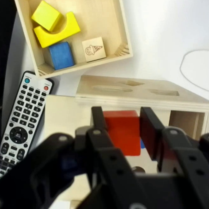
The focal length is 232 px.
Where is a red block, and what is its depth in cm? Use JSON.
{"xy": [122, 139], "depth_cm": 16.3}
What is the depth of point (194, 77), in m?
0.359
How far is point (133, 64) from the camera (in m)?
0.361
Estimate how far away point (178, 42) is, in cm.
34.9
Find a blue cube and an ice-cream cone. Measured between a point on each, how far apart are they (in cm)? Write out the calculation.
Blue cube: at (61, 55), depth ≈ 34.9 cm
Ice-cream cone: at (95, 48), depth ≈ 33.2 cm
Gap across the image ≈ 5.0 cm
Depth gap = 34.9 - 33.2 = 1.7 cm
Distance = √(gap across the image² + depth gap²) = √(5.0² + 1.7²) = 5.3 cm
